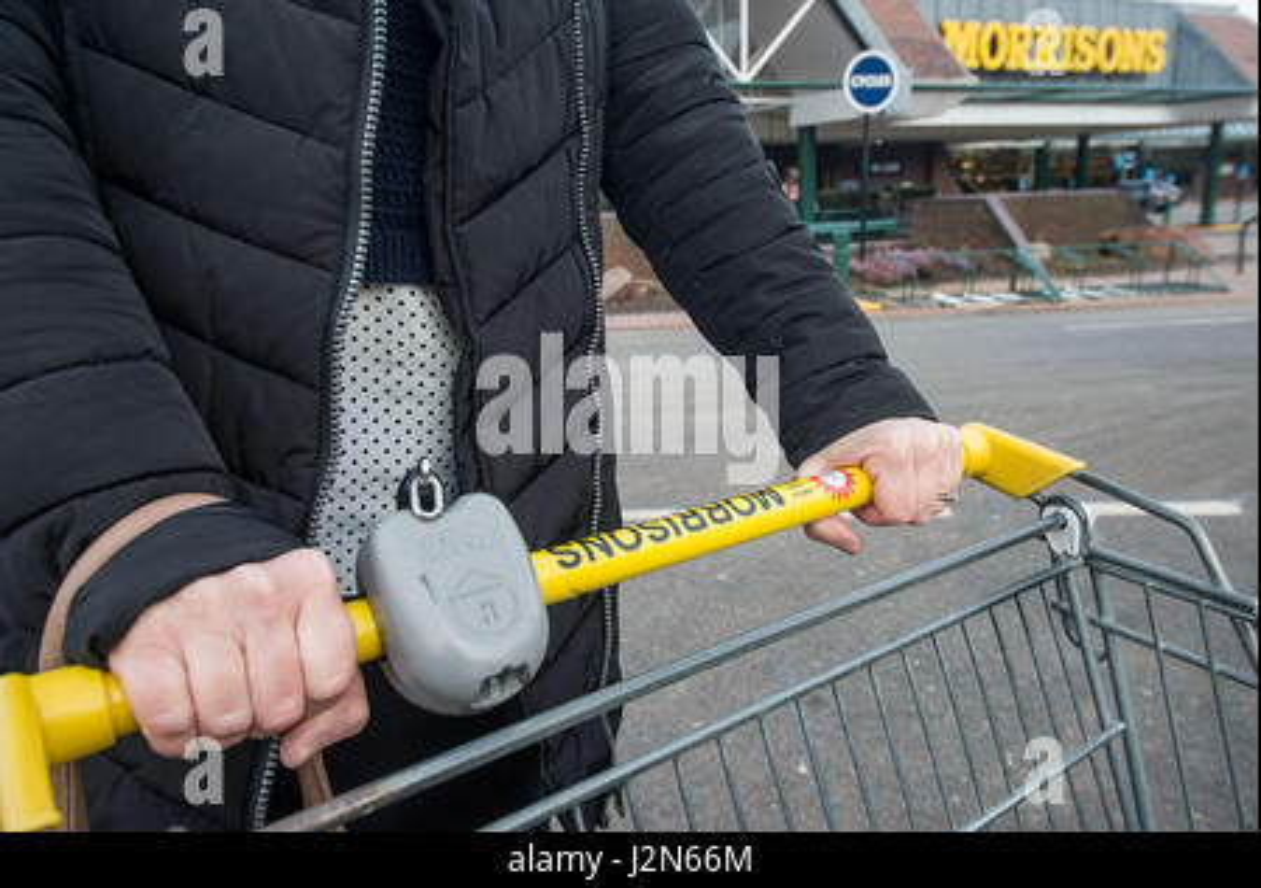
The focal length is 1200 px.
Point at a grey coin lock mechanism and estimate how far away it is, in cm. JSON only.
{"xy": [455, 603], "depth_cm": 54.5}
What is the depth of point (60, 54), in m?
0.622
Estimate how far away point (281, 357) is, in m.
0.656
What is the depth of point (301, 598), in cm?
52.5
